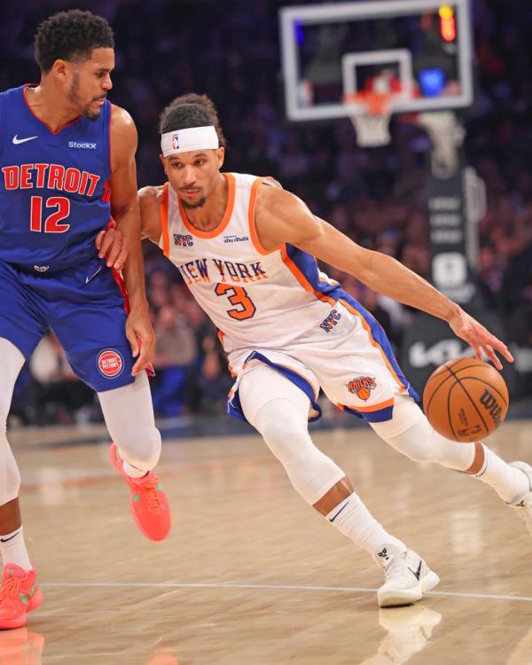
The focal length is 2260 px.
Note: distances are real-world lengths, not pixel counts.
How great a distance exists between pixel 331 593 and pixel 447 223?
15.5 m

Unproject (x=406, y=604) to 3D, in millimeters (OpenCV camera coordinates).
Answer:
(489, 946, 7871)

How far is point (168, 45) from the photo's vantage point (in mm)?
36094

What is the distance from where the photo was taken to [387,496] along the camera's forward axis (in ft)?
44.2

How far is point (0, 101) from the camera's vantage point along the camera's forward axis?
336 inches

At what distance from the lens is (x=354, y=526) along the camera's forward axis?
817 centimetres

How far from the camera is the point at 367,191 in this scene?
32.8m

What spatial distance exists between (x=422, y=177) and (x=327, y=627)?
25663 mm

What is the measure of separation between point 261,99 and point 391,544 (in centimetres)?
2752

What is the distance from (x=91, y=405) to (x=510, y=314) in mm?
5731

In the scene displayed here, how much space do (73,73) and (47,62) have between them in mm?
154

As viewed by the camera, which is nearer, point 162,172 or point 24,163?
point 24,163

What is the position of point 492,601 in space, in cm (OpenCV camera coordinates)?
(78, 92, 777)

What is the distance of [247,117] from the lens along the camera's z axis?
35250 mm

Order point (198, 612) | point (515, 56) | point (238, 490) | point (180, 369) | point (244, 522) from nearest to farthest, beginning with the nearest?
point (198, 612) < point (244, 522) < point (238, 490) < point (180, 369) < point (515, 56)

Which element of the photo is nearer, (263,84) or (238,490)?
(238,490)

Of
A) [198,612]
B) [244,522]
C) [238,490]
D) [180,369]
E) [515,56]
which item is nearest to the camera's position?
[198,612]

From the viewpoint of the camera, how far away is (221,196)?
8.80 meters

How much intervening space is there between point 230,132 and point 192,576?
25.9 m

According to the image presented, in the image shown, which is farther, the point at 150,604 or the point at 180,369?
the point at 180,369

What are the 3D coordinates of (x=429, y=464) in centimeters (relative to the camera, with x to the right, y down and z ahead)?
(120, 97, 1661)

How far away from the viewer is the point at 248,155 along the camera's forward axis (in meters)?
34.2

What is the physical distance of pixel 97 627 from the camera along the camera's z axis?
7734mm
